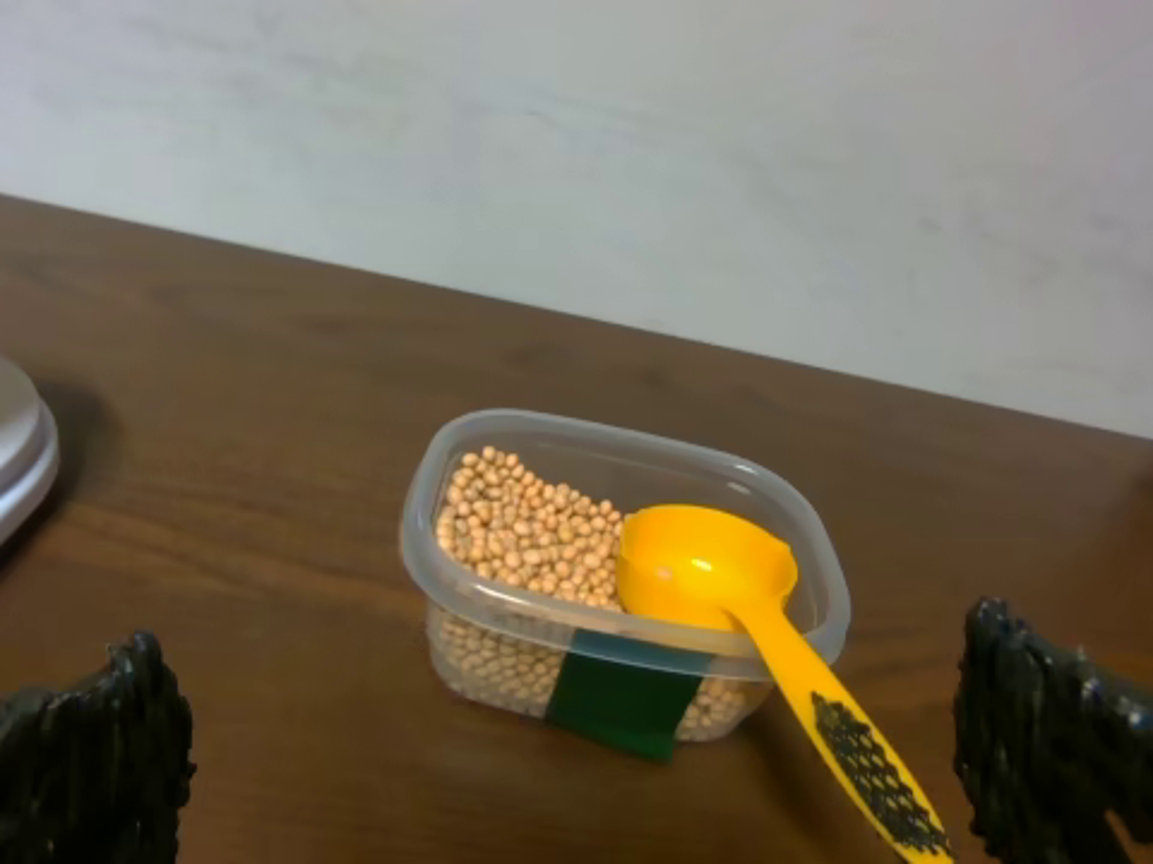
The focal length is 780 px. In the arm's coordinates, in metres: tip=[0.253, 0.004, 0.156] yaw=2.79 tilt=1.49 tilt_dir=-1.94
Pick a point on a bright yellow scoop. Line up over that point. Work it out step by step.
Bright yellow scoop: at (705, 567)
Spot straight below the gripper: below the image
Error right in the image: about 0.076 m
Error up in the image: about 0.159 m
Image right, in the arm's axes = (cos(yaw), sin(yaw)) = (cos(2.79), sin(2.79)) = (-0.939, 0.344)
Image up, in the arm's axes = (-sin(yaw), cos(yaw)) = (-0.344, -0.939)
Move = error right * image right + error up * image up = 0.076 * (-0.939, 0.344) + 0.159 * (-0.344, -0.939) = (-0.126, -0.123) m
Target = tip + move = (0.253, 0.004) + (-0.126, -0.123) = (0.127, -0.119) m
Length of the move = sqrt((-0.126)^2 + (-0.123)^2) = 0.176 m
Lined up before moving (within 0.02 m)? 0.176 >= 0.02, so no
